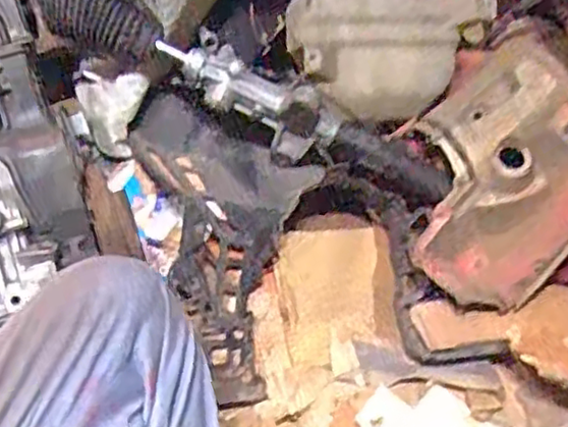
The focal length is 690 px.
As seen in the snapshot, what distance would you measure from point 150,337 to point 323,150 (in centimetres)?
51.8

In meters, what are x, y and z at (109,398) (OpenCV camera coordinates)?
(-0.129, 0.138, 0.493)

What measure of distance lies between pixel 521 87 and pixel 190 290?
1.655 feet

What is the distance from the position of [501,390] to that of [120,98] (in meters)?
0.65

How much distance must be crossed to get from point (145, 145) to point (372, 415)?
506 millimetres

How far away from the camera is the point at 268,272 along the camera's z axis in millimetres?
939

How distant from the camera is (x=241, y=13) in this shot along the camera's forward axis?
105.4 centimetres

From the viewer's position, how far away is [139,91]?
1.00m

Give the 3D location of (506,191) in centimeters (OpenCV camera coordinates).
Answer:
(28.6, -2.8, 94.0)

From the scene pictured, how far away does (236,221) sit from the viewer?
939mm

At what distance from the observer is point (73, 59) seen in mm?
985

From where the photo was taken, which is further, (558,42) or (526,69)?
(558,42)

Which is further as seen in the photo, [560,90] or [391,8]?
[391,8]

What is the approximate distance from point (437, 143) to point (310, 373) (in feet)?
1.16

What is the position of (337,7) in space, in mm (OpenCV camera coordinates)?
(72, -285, 984)

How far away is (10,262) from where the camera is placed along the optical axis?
66.7cm

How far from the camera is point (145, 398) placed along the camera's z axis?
0.52 metres

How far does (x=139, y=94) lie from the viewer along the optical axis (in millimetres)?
1004

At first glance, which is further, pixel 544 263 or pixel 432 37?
pixel 432 37

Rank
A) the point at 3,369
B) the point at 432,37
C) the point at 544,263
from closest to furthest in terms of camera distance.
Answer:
the point at 3,369
the point at 544,263
the point at 432,37

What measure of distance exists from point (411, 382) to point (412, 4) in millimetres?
540

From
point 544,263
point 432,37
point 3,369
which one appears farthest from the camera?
point 432,37
